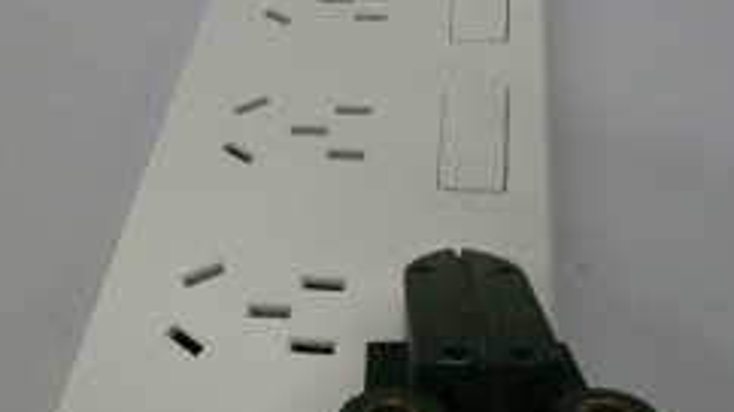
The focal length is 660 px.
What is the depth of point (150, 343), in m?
0.118
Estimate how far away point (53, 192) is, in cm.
16.8
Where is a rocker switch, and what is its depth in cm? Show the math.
Pixel: (474, 137)
Edge pixels: (441, 137), (508, 137)
Size in pixels = 508 - 441 = 67 px
Physical size ≈ 1.4 cm
Depth = focal length · physical size / size in pixels = 660 · 1.4 / 67 = 13.8 cm
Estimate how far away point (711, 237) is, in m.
0.151
